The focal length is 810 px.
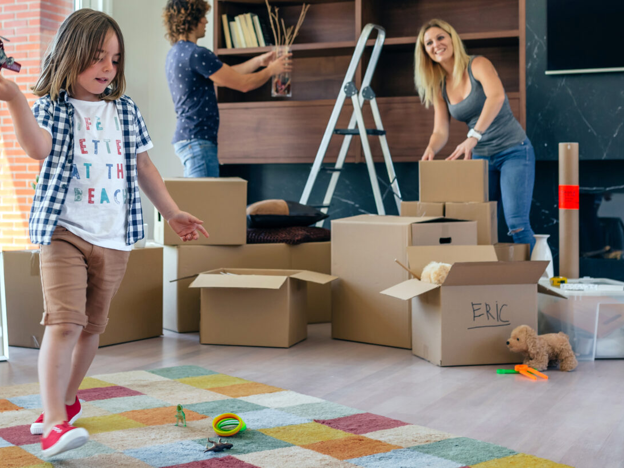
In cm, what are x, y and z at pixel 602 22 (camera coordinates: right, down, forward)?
(136, -99, 391)

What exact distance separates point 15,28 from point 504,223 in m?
2.60

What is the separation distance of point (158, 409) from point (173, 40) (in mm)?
2015

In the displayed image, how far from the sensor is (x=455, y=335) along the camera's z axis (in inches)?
99.9

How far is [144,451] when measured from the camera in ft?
5.24

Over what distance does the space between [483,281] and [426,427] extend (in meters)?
0.79

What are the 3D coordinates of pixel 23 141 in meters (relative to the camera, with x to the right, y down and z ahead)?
(-0.52, -0.17, 1.41)

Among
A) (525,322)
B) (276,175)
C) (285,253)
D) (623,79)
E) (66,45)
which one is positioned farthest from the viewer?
(276,175)

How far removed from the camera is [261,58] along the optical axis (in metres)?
3.74

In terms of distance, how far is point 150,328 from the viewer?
2994mm

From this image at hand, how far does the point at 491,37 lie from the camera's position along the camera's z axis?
3.93 metres

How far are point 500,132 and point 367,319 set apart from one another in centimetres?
97

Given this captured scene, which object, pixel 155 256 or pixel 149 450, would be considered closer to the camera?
pixel 149 450

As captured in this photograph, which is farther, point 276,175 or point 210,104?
point 276,175

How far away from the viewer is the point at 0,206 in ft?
11.7

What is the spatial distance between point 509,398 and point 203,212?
1.42 meters

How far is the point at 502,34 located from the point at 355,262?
160 centimetres

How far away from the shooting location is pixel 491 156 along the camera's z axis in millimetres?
3353

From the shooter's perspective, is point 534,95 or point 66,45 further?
point 534,95

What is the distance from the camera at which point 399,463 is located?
1553 mm

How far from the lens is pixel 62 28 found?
1573 mm

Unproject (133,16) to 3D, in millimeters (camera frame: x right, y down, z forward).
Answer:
(-1022, -1247, 4561)

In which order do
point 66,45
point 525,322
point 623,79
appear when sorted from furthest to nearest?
point 623,79, point 525,322, point 66,45
